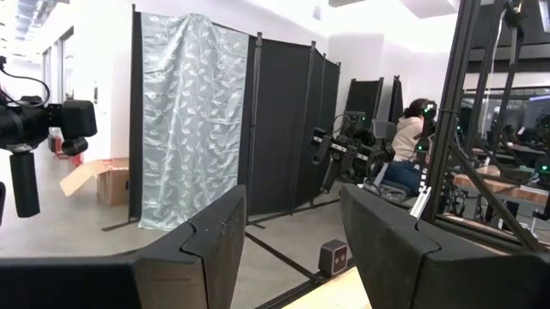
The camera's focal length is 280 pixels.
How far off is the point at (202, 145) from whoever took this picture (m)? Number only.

1.94

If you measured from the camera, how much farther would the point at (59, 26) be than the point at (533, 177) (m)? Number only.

1.60

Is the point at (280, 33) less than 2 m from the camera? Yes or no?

No

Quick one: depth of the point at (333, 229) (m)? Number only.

2.36

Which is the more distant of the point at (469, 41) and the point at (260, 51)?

point at (260, 51)

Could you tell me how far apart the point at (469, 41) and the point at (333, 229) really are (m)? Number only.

1.95

